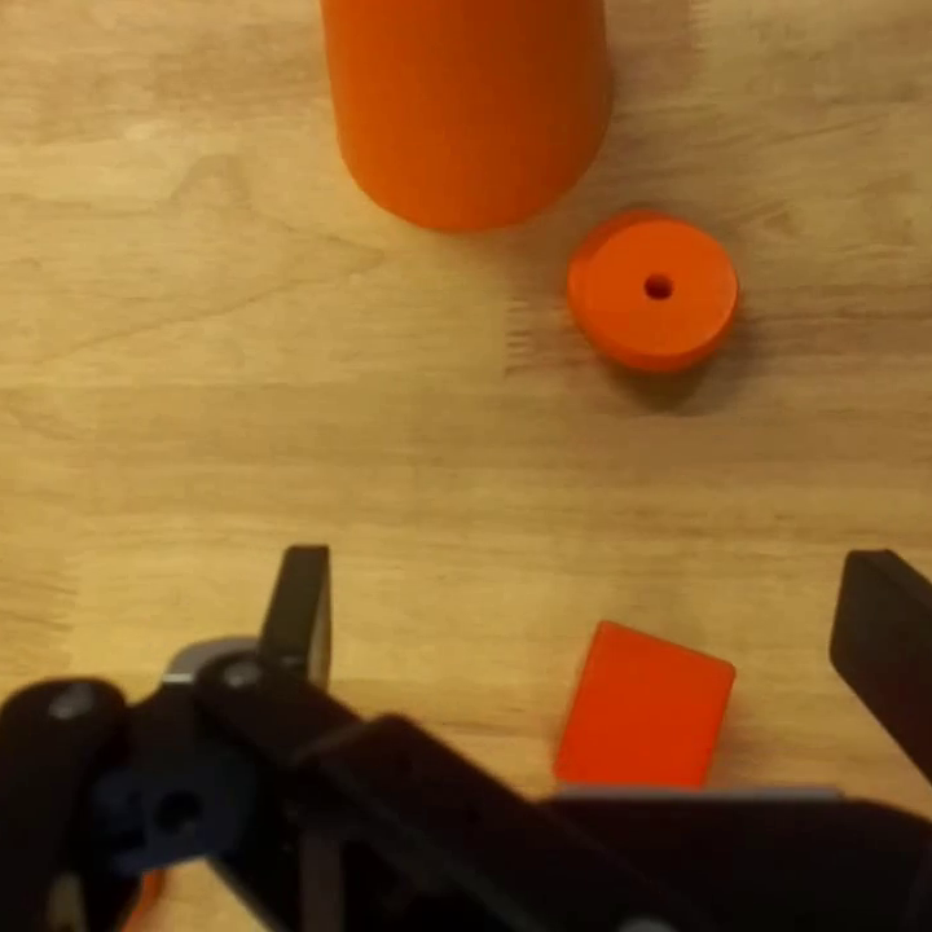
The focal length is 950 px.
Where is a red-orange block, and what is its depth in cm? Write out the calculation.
Location: (651, 694)
Edge pixels: (573, 698), (716, 741)
Size in the image = √((716 - 573)² + (741 - 698)²) = 149 px
Real size ≈ 2.8 cm
Distance from the camera = focal length × real size / size in the image = 950 × 2.8 / 149 = 17.9 cm
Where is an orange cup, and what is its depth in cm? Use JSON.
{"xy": [473, 88], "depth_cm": 21.0}
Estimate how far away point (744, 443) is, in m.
0.231
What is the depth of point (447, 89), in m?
0.210
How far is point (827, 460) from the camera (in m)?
0.227
